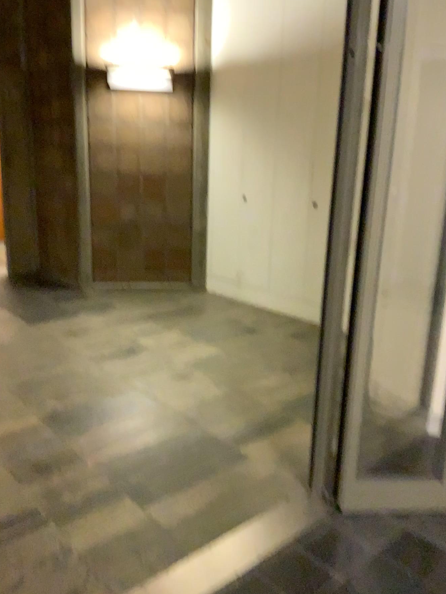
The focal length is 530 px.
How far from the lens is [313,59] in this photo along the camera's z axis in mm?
4244

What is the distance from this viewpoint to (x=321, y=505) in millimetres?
2153

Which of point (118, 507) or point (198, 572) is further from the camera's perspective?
point (118, 507)

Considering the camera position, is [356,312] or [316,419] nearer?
[356,312]

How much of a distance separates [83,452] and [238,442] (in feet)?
2.42

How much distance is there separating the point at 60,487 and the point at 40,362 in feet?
4.84

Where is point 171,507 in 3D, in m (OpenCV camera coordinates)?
(-0.20, 0.83, 2.11)

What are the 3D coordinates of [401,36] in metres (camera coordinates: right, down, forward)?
(0.87, -1.27, 2.59)

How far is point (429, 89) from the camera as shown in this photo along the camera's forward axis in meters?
2.53

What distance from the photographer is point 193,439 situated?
2.62 metres

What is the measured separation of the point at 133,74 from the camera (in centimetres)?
481

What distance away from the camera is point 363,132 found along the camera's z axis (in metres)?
1.85

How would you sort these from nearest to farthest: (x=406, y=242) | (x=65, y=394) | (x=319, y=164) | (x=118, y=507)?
1. (x=118, y=507)
2. (x=406, y=242)
3. (x=65, y=394)
4. (x=319, y=164)

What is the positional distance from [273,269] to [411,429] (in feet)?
8.32

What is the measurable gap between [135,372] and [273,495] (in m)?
1.48

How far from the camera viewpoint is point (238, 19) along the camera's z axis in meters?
4.82

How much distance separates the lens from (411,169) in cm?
256

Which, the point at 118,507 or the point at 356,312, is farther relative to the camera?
the point at 118,507

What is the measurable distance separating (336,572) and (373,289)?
0.98 m

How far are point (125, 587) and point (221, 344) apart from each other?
2390mm

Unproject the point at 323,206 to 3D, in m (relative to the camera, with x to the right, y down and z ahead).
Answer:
(0.83, -0.74, 4.36)

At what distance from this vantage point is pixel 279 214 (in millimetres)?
4804

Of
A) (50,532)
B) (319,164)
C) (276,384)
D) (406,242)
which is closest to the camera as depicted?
(50,532)
